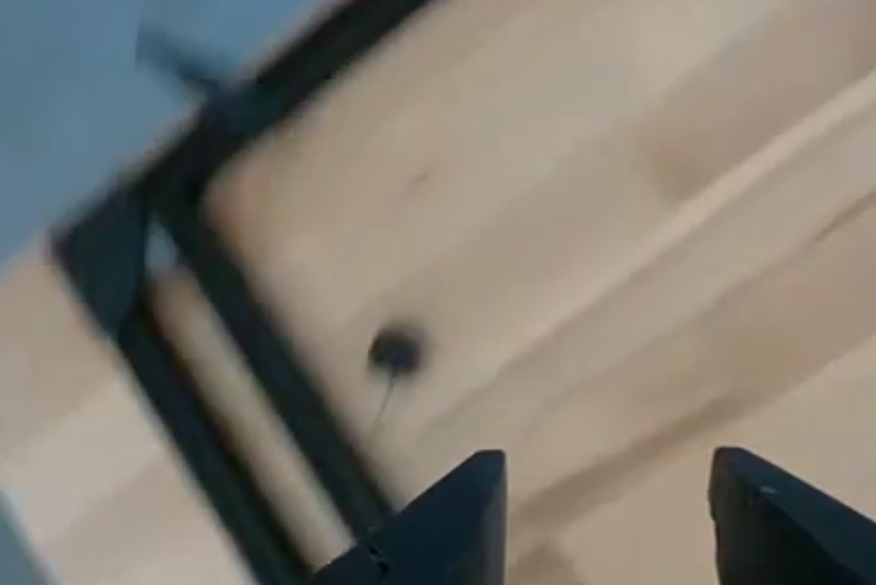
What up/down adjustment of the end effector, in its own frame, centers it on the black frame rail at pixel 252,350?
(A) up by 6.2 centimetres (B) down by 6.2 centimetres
B
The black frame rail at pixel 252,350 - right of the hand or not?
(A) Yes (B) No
B
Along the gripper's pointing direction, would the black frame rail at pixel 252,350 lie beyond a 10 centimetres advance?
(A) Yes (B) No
A
